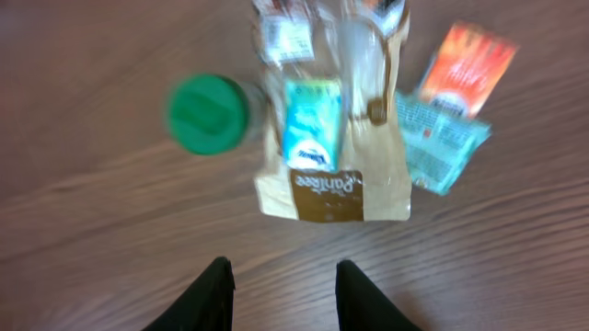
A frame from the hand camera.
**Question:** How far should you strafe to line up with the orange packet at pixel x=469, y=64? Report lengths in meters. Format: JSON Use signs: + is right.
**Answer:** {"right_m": 0.141}

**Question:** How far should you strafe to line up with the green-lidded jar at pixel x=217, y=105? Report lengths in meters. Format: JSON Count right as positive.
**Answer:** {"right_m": -0.060}

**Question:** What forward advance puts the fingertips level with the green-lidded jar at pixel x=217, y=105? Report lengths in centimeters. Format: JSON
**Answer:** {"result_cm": 16.2}

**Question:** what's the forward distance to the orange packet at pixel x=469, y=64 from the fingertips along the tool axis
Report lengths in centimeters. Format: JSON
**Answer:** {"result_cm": 17.9}

